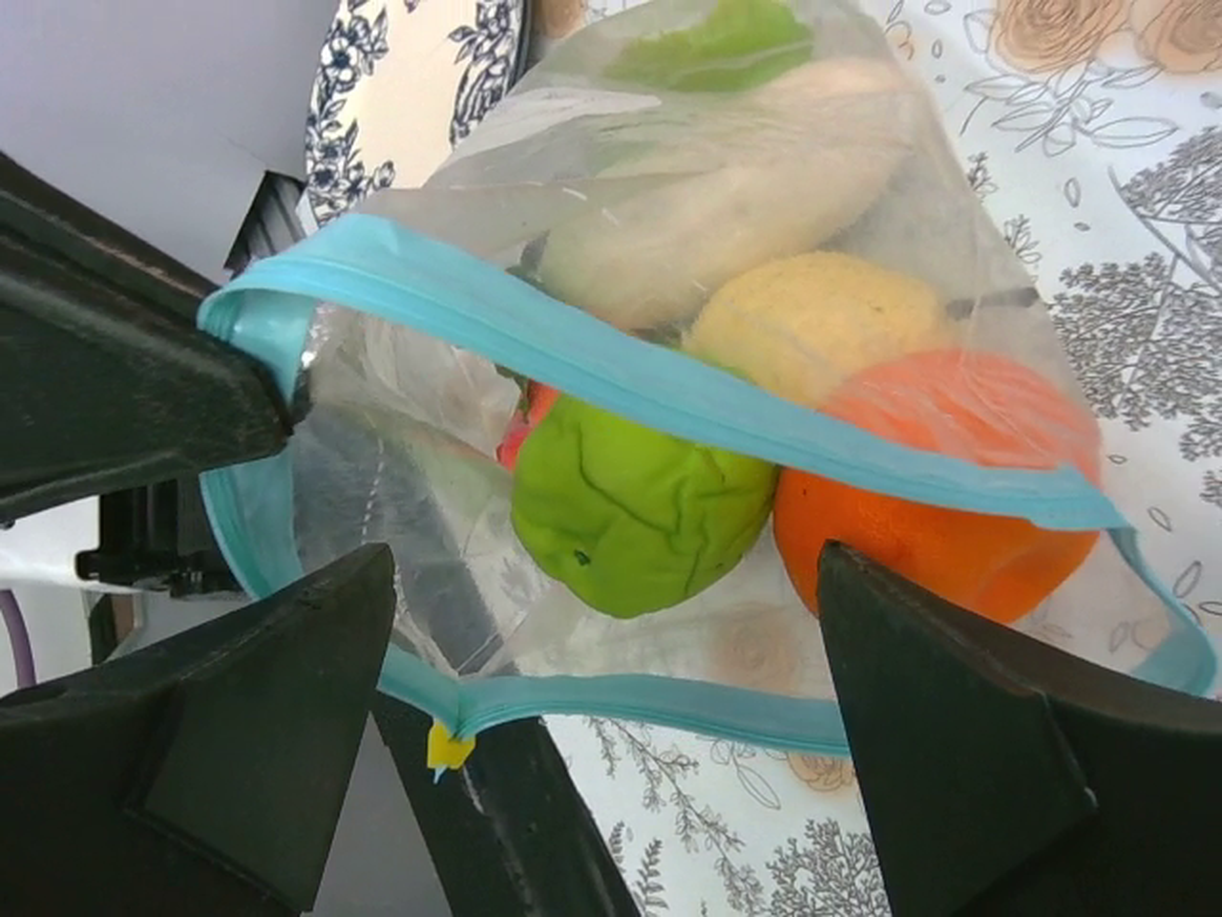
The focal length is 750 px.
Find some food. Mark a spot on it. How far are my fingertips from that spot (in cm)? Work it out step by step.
Where the fingertips would meet: at (604, 563), depth ≈ 14.9 cm
Food: at (638, 516), depth ≈ 17.4 cm
Ahead = object depth − fingertip depth = 17.4 − 14.9 = 2.5 cm
Right of the fingertips ≈ 0.8 cm
Down from the fingertips ≈ -0.8 cm
Distance = √(ahead² + right² + down²) = √(2.5² + 0.8² + (-0.8)²) = 2.7 cm
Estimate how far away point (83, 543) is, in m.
0.326
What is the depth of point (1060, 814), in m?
0.069
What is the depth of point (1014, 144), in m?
0.236
